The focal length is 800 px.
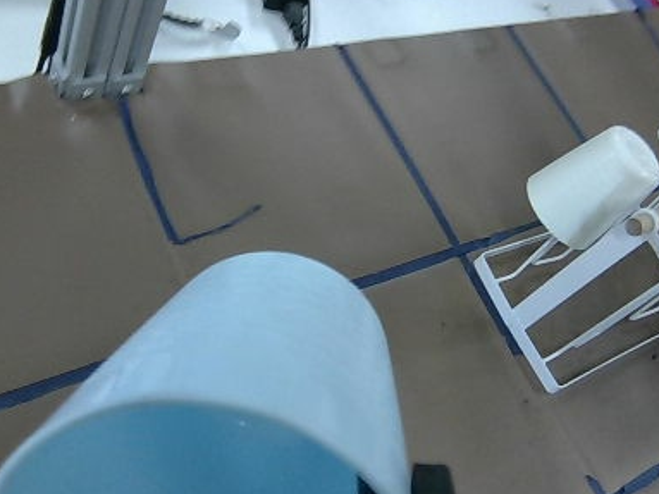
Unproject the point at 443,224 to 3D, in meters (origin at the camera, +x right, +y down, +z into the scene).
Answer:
(0.106, -0.021, 0.738)

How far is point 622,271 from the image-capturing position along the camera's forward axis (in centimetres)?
78.8

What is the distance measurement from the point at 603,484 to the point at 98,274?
422 mm

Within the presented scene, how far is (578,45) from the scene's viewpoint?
1023 mm

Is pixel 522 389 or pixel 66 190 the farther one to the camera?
pixel 522 389

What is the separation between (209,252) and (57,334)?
0.435 ft

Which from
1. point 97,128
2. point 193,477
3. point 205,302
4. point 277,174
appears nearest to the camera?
point 205,302

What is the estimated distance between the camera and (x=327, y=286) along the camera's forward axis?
7.72 inches

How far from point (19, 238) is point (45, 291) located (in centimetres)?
4.7

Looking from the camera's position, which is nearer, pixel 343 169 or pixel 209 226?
pixel 209 226

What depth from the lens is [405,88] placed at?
0.836 meters

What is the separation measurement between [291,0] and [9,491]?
2.819 ft

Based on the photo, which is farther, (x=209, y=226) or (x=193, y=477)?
(x=209, y=226)

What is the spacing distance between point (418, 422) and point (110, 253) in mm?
261

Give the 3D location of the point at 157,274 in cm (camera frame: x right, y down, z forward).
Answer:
(-12.7, 2.0, 59.4)

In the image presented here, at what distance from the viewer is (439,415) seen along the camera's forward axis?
614 millimetres

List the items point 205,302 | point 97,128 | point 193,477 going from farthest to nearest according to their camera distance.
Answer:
point 97,128, point 193,477, point 205,302

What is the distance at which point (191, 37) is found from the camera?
0.869m

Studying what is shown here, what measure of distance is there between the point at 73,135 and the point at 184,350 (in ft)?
1.727

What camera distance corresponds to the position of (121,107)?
670mm

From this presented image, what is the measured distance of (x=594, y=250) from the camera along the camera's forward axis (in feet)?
1.930

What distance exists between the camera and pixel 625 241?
22.19 inches

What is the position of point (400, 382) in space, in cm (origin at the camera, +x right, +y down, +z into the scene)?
(5.5, 10.5, 61.7)
